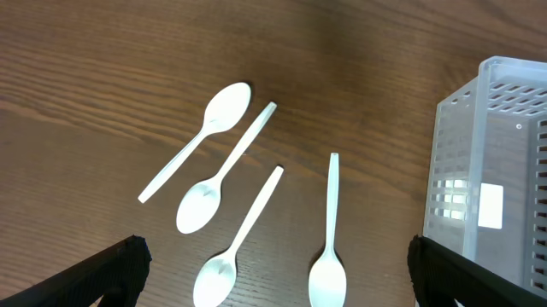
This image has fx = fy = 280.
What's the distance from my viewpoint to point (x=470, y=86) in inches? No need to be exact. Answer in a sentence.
Point (x=470, y=86) sits 10 in from the camera.
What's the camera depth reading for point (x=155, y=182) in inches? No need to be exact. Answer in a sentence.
The z-distance from the camera to point (x=155, y=182) is 12 in.
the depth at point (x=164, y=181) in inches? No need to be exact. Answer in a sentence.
From the lens, point (x=164, y=181) is about 12 in away.
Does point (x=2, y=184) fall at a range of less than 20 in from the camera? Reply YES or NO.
YES
